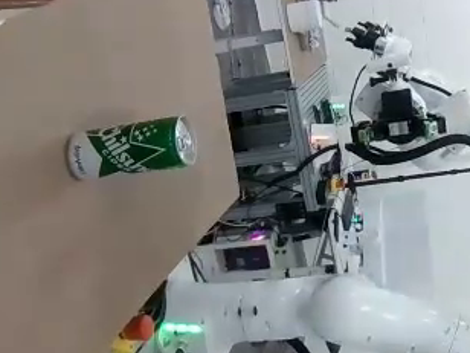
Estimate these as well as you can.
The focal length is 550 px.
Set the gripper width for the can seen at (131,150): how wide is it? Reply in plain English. Roughly 5.0 cm.
